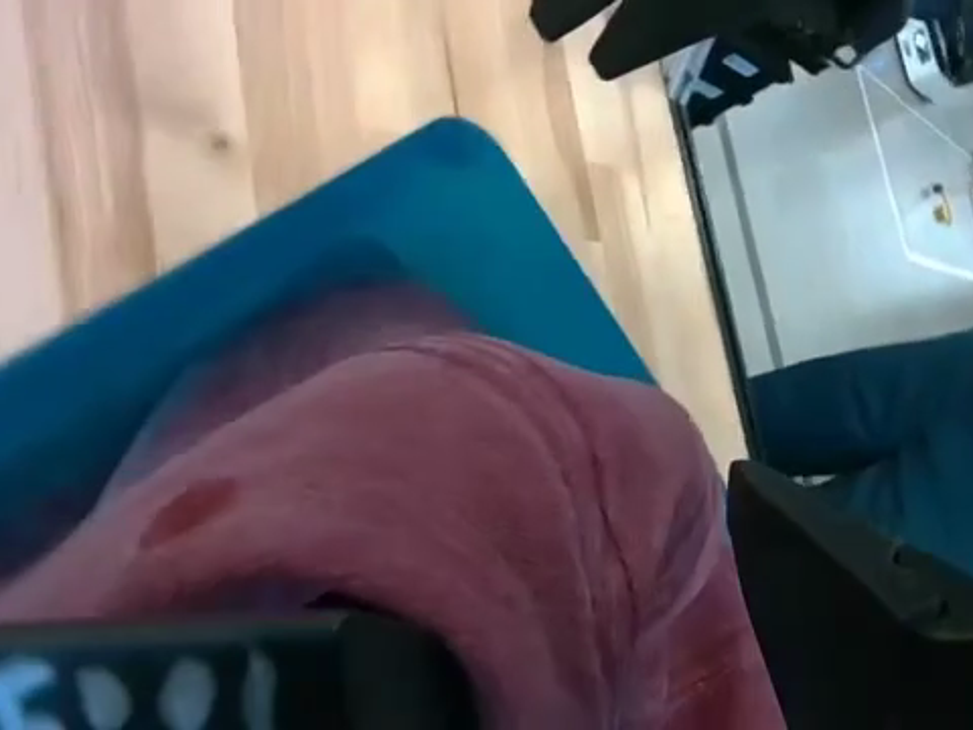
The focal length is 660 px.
In its own frame, the gripper should go toward the blue bin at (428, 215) by 6cm left and 3cm up.
